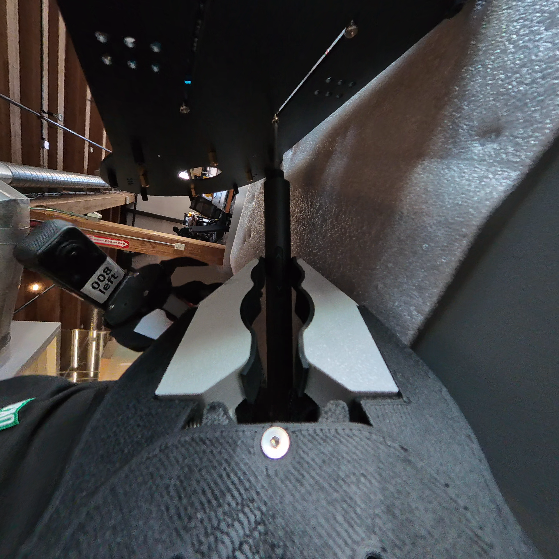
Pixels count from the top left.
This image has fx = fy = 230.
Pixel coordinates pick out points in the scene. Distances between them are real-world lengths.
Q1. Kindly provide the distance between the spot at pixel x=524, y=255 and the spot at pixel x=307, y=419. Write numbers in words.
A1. One hundred twenty-three millimetres.

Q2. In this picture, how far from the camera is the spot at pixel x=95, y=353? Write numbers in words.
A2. Four thousand one hundred twenty-seven millimetres.

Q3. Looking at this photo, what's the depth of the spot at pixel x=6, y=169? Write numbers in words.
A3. Two thousand three hundred eighty-eight millimetres.

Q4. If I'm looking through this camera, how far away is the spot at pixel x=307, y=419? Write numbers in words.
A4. One hundred thirty-five millimetres.

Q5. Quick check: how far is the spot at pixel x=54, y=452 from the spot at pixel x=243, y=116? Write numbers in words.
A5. Three hundred twenty-six millimetres.

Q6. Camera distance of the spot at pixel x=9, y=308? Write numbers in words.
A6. Two thousand two hundred seventy-six millimetres.

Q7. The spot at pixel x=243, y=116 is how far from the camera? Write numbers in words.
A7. One hundred thirty-seven millimetres.

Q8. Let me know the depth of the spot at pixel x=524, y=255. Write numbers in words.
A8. Sixty-five millimetres.

